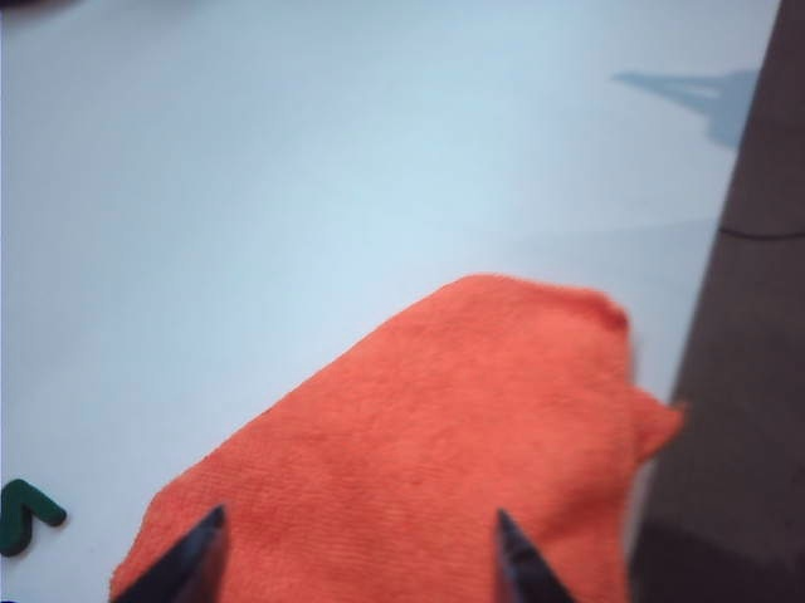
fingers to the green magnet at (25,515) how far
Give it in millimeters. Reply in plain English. From the end effector fingertips to the green magnet at (25,515) it is 155 mm.
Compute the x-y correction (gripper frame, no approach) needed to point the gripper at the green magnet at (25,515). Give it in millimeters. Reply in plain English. To center the green magnet at (25,515) on the tool axis, the gripper moves 120 mm to the left and 74 mm down.
